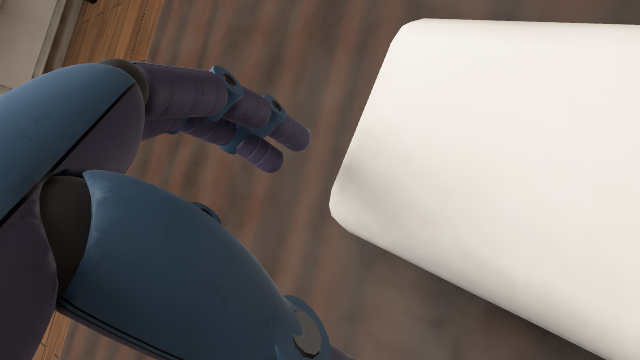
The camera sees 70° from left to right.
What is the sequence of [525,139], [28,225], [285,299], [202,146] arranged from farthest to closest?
[202,146] → [525,139] → [285,299] → [28,225]

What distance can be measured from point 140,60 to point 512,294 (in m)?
1.74

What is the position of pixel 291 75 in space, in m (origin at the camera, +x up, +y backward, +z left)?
(0.078, -0.341, 0.021)

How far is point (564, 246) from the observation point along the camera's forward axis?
159mm

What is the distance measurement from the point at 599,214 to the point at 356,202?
103 mm

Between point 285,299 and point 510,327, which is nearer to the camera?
point 285,299

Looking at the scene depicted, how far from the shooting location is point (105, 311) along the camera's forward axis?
81 millimetres

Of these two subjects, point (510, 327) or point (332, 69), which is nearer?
point (510, 327)

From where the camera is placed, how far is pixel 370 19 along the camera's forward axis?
30.2cm

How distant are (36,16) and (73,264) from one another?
256.8 centimetres

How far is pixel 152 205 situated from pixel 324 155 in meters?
0.21

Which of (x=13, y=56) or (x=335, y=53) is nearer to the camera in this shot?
(x=335, y=53)

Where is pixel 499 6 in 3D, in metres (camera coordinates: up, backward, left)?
(0.091, -0.241, -0.094)

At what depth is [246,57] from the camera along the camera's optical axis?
387 mm

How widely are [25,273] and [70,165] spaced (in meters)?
0.03

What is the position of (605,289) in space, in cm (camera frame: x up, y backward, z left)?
(-3.5, -14.8, -9.2)

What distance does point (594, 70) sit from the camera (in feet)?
0.55

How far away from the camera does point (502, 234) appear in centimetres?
17.4

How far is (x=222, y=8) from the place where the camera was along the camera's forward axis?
0.44 m

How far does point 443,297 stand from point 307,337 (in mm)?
131

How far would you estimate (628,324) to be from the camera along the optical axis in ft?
0.47

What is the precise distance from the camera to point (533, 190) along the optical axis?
171 millimetres

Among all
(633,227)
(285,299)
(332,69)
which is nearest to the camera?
(285,299)
